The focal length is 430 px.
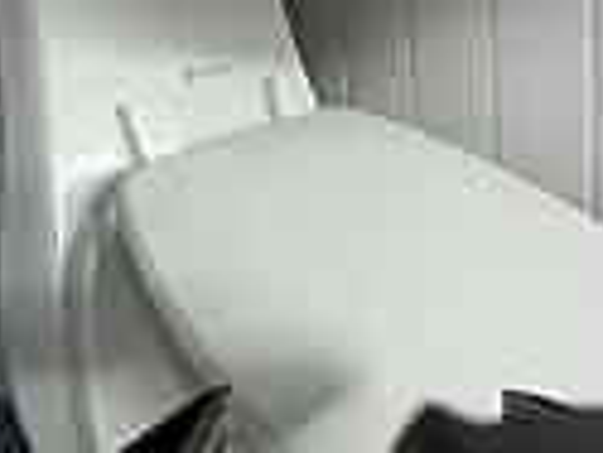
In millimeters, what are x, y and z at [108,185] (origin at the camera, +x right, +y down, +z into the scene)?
(-115, -24, 254)

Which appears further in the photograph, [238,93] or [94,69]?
[238,93]

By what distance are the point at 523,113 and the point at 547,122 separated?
0.023 meters

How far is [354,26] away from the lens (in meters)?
0.528

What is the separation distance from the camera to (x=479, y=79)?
17.63 inches

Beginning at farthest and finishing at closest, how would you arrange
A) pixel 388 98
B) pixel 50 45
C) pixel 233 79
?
1. pixel 388 98
2. pixel 233 79
3. pixel 50 45

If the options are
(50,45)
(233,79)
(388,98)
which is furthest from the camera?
(388,98)

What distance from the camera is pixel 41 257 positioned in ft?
0.775

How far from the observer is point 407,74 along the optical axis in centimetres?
50.2

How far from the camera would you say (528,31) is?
416 millimetres

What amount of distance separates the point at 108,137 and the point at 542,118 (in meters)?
0.384

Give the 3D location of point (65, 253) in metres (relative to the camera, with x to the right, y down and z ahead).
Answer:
(-0.133, 0.015, 0.237)

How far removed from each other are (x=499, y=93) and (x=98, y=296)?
40.7 centimetres

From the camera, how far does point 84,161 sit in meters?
0.243

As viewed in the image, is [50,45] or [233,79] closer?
[50,45]

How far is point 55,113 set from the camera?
0.232m

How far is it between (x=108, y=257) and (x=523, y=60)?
0.407 m

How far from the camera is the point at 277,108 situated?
379 mm

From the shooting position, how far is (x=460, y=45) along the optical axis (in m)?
0.453

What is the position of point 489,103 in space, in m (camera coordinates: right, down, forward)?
(0.189, -0.124, 0.446)

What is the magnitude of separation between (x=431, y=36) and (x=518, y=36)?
0.278ft

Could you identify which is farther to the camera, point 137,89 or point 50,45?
point 137,89

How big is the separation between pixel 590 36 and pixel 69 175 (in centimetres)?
43.1
